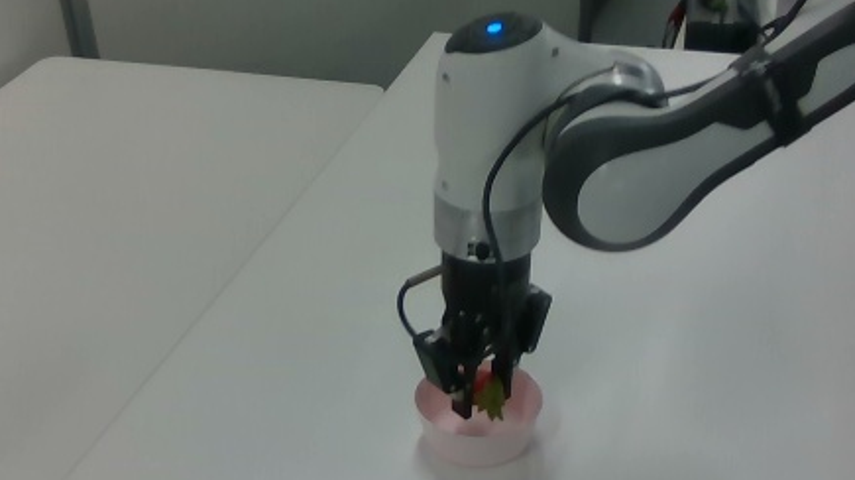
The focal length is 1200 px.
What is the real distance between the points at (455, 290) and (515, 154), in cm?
13.9
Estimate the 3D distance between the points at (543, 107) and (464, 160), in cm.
6.8
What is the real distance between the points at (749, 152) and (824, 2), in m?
0.103
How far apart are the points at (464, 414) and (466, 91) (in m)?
0.316
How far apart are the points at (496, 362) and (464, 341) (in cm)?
7.8
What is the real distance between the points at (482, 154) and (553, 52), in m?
0.087
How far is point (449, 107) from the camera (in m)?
0.875
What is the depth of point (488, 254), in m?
0.934
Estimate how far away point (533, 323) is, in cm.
105.2
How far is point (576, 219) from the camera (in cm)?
81.9
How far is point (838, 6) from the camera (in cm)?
76.1
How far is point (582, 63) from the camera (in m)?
0.864
